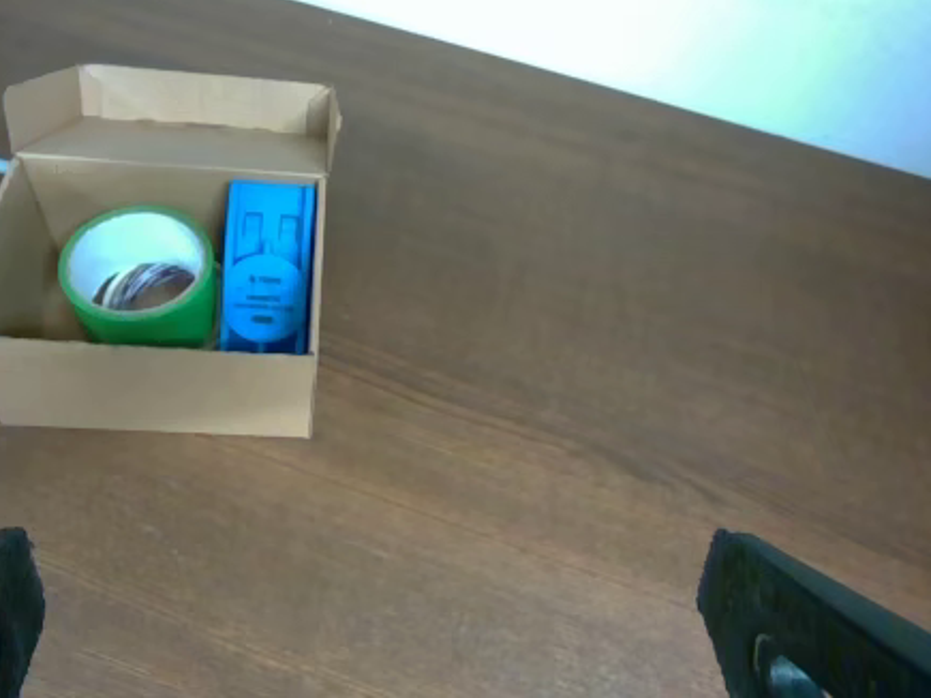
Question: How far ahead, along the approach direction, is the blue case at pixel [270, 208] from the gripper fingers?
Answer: 35.1 cm.

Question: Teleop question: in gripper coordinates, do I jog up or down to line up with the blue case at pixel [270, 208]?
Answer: Down.

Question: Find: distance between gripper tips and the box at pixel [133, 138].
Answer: 42.2 cm.

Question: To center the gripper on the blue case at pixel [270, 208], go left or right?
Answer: Left.

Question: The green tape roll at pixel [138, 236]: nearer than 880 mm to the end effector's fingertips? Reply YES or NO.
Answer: YES.

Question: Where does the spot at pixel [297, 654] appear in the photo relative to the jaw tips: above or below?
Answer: Below.

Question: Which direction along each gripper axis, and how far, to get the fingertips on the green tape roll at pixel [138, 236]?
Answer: Left: 15.4 cm, down: 6.9 cm, forward: 34.6 cm.

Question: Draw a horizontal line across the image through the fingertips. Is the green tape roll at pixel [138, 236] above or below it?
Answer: Above.

